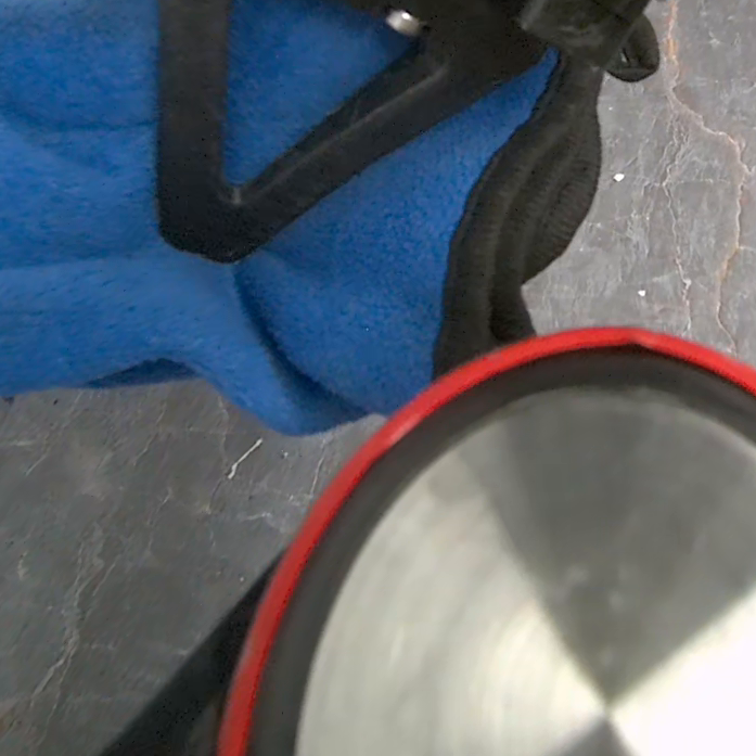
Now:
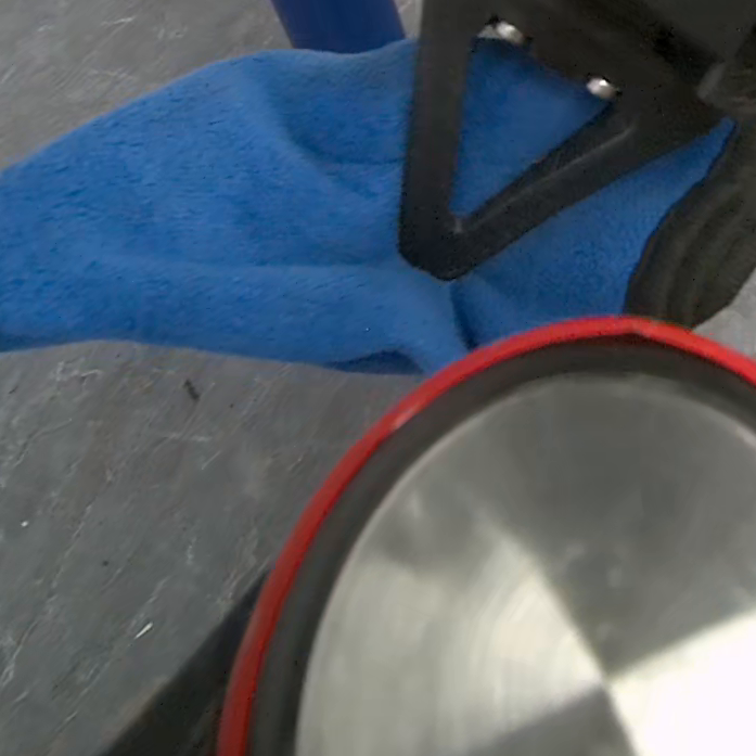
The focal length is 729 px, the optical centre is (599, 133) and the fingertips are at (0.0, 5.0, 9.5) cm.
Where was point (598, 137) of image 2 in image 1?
[403, 81]
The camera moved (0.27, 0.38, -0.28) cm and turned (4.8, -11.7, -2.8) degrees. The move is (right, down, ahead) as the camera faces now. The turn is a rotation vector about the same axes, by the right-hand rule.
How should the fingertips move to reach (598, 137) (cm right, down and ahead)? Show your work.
Same point in image 1: (403, 81)
Lens distortion: small, but non-square pixels can throw off triangulation
Depth by eye ≈ 15.5 cm
Right of the camera = (x − centre x) × depth ÷ focal length = (598 − 599) × 15.5 ÷ 729 = 0.0 cm
Down from the camera = (y − centre y) × depth ÷ focal length = (137 − 133) × 15.5 ÷ 729 = 0.1 cm
Offset = (right, down, depth) − fingertips = (0.0, 0.1, 15.5) − (0.0, 5.0, 9.5) = (0.0, -4.9, 6.0) cm
Is that point where the fingertips would close? no
